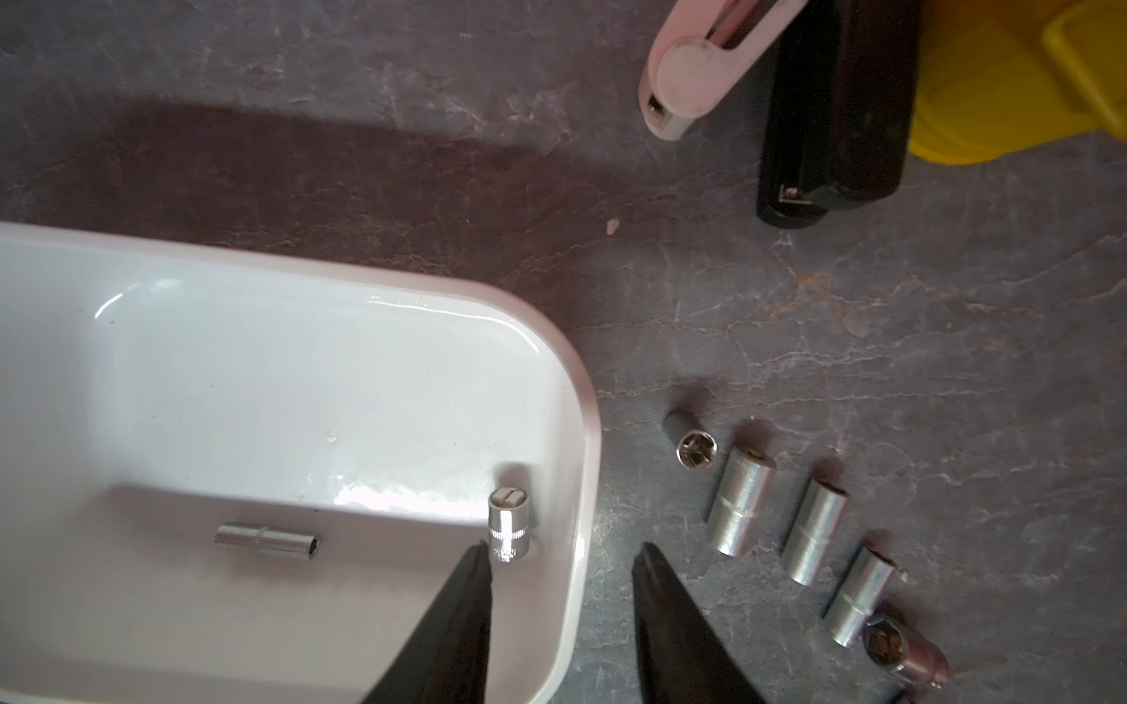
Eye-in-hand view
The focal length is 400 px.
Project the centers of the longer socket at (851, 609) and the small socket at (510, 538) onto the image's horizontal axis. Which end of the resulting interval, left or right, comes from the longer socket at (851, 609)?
Right.
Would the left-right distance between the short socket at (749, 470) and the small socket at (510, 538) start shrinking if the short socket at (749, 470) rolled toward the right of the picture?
No.
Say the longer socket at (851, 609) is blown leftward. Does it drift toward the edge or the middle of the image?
The middle.
